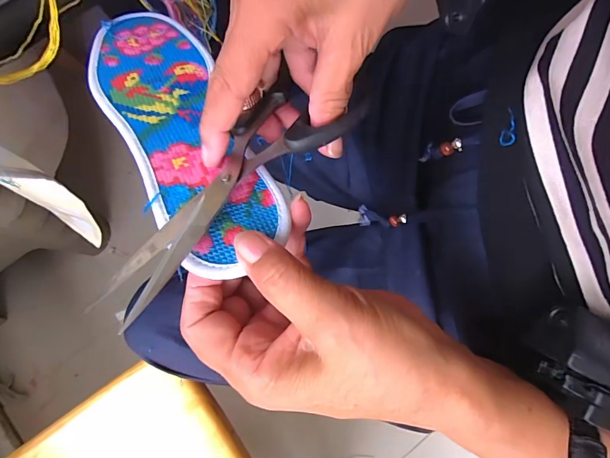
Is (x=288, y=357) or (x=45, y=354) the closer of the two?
(x=288, y=357)

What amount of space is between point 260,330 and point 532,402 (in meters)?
0.132

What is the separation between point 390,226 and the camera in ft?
1.048

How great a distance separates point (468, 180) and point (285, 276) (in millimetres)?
166

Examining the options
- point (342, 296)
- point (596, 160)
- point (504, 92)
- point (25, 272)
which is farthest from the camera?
point (25, 272)

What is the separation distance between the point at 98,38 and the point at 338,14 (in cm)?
20.3

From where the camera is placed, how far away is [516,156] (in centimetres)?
22.7

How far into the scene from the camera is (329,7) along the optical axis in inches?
6.25

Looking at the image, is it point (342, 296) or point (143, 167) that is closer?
point (342, 296)

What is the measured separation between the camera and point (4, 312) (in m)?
0.838

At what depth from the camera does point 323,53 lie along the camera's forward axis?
0.175 meters

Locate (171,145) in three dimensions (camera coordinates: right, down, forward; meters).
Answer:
(-0.073, -0.045, 0.207)

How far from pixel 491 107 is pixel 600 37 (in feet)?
0.214

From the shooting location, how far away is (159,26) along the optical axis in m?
0.290

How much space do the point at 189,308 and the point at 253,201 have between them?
0.059m

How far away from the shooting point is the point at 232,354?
0.518ft

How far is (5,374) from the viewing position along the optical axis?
0.840 m

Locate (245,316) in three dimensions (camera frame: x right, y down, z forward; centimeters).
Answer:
(-2.9, 4.2, 18.5)

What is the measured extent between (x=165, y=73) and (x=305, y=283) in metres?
0.189

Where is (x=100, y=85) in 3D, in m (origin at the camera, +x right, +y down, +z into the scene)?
(-0.128, -0.090, 0.237)

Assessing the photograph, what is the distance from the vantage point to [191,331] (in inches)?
6.51

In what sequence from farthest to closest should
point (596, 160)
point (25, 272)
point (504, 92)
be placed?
point (25, 272)
point (504, 92)
point (596, 160)
